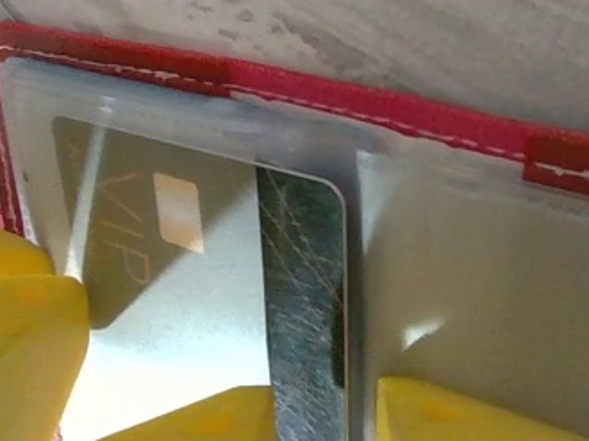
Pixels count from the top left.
depth to the surface at (425, 209)	3.1 in.
the credit cards seen at (165, 275) depth	4.3 in.
distance from camera to the surface at (491, 116)	3.0 in.
sensor-to-surface at (165, 40) distance	4.0 in.
the surface at (61, 91) distance to camera	4.3 in.
